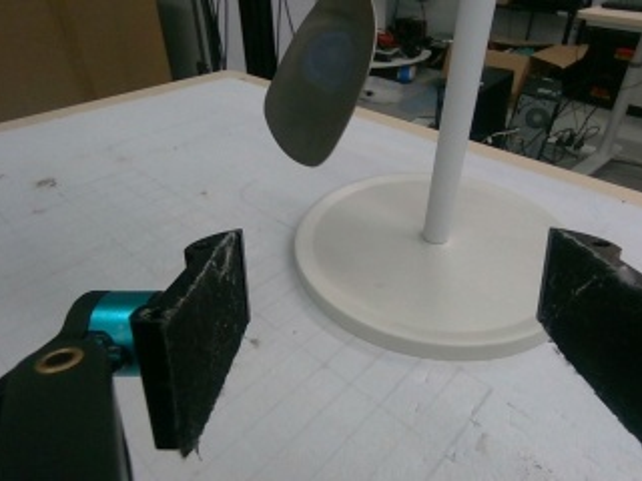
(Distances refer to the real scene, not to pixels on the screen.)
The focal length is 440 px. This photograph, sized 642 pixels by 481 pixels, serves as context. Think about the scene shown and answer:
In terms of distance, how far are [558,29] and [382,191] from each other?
2.955 metres

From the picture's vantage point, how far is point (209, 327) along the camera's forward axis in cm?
8.2

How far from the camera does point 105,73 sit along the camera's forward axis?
4.994 ft

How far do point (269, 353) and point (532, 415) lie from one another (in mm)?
142

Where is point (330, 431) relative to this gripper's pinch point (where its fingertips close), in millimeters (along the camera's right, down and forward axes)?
(-11, 84, 98)

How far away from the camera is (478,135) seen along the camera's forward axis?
163.2 cm

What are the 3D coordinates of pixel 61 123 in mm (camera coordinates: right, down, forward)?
(-324, -147, 563)

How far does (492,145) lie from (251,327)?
5.327ft

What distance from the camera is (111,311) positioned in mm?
76

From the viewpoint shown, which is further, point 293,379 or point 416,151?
point 416,151

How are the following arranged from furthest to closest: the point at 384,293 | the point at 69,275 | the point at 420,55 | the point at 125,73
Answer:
the point at 420,55
the point at 125,73
the point at 69,275
the point at 384,293

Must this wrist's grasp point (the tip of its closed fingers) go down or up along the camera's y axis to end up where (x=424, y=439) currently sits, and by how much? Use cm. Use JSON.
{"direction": "down", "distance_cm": 8.6}

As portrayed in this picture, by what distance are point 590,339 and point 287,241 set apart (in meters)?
0.270

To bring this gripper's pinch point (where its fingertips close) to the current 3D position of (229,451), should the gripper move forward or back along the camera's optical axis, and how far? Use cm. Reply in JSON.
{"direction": "forward", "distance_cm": 9.2}

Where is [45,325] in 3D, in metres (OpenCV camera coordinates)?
(-0.169, 0.052, 0.276)

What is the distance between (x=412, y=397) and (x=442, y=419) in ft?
0.060

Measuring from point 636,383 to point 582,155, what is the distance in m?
2.041

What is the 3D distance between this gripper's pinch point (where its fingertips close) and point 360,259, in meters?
0.188

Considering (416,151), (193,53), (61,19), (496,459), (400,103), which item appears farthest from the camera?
(400,103)

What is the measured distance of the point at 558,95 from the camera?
5.079 feet

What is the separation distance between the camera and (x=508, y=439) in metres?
0.200

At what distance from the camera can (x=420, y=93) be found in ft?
8.458

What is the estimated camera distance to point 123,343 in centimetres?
7.4

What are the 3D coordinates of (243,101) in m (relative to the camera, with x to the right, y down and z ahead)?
(-0.107, -0.196, 0.618)

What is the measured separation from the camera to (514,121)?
5.237ft

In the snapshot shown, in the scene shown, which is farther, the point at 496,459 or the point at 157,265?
the point at 157,265
